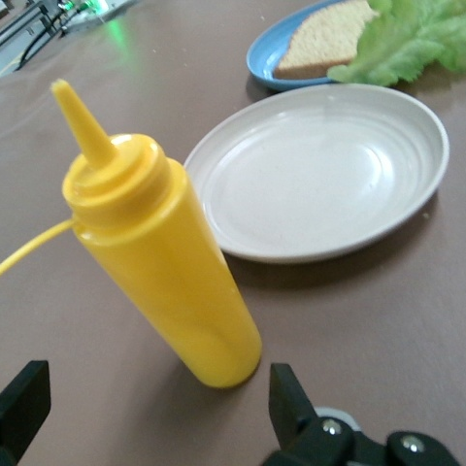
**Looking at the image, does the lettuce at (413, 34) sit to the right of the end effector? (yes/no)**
Yes

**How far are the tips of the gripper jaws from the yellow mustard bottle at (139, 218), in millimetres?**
77 mm

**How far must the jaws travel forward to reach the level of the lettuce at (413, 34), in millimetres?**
186 mm

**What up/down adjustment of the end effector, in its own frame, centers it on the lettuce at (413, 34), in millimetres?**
Up 215 mm

